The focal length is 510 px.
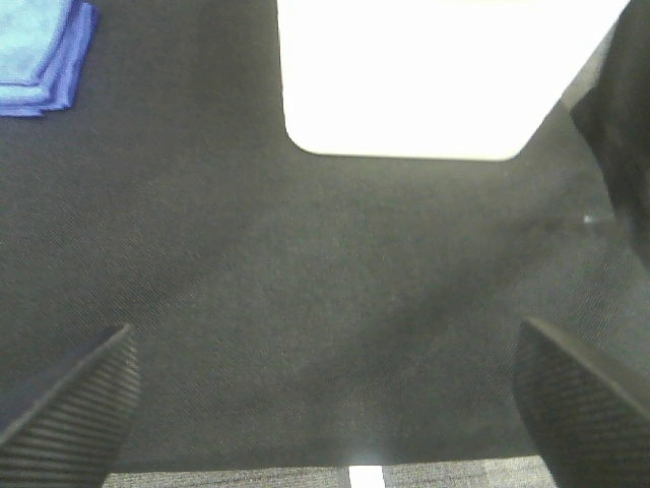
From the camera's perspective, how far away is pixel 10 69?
449mm

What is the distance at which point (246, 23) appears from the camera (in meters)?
0.542

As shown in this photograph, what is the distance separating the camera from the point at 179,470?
0.304 meters

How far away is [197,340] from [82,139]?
8.35 inches

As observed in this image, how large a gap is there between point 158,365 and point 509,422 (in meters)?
0.232

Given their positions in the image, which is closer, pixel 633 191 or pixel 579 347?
pixel 579 347

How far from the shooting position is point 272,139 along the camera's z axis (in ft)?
1.489

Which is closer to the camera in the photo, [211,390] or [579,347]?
[579,347]

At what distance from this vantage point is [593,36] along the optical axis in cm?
32.8

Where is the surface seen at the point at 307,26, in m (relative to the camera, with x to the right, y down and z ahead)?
(-0.011, -0.126, 0.324)

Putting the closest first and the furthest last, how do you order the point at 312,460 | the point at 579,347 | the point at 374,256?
the point at 579,347, the point at 312,460, the point at 374,256

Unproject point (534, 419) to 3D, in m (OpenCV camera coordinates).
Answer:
(0.043, 0.039, 0.104)

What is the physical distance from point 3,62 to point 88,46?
0.079m

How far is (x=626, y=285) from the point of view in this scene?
1.301ft

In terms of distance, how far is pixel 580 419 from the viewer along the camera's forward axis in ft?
0.294

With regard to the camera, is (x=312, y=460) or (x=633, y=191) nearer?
(x=312, y=460)

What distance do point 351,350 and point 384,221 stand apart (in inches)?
4.45

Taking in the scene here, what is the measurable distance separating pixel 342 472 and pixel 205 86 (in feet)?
1.160

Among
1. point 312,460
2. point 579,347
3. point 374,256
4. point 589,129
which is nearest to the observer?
point 579,347

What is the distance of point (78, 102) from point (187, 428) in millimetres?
309

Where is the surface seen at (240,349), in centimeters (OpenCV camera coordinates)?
(-5.8, 8.3, 34.6)

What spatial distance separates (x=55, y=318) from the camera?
0.348 m

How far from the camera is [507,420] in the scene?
0.334m
